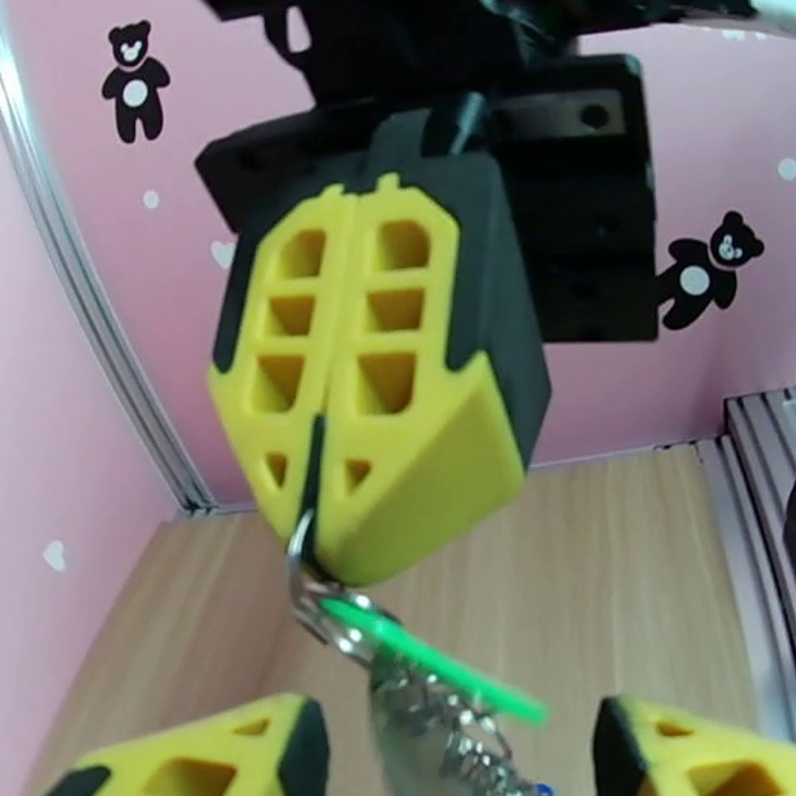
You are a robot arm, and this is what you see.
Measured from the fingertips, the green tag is 0.022 m away.
